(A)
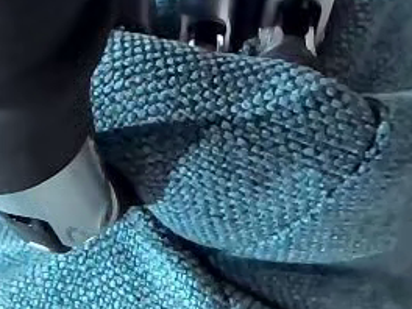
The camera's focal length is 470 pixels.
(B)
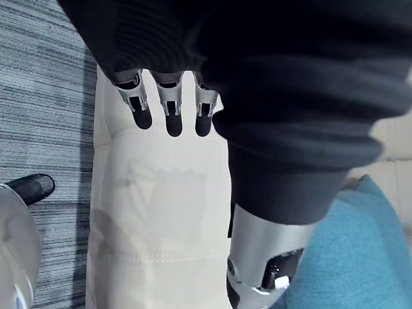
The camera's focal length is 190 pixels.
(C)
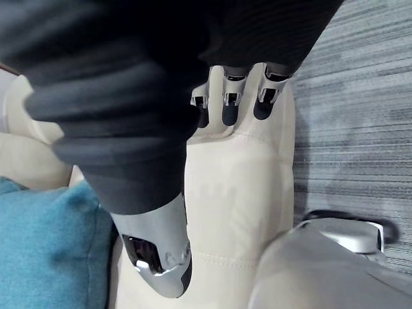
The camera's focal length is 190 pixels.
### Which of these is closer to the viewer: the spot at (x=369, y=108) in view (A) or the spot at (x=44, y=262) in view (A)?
spot at (x=369, y=108) in view (A)

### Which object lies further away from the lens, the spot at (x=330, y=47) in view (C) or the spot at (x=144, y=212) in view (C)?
spot at (x=330, y=47) in view (C)

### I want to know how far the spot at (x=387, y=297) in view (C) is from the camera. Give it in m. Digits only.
0.122

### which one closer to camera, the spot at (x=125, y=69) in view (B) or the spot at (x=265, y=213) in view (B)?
spot at (x=265, y=213) in view (B)

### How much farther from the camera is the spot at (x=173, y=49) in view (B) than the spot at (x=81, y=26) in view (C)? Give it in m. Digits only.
0.032

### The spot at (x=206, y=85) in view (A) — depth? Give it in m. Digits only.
0.088

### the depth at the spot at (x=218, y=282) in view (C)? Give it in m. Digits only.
0.260

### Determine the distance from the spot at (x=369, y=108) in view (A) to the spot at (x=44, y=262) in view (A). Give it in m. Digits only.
0.076

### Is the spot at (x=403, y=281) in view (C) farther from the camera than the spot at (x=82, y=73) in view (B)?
Nope.

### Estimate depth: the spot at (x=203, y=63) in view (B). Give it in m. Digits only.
0.066

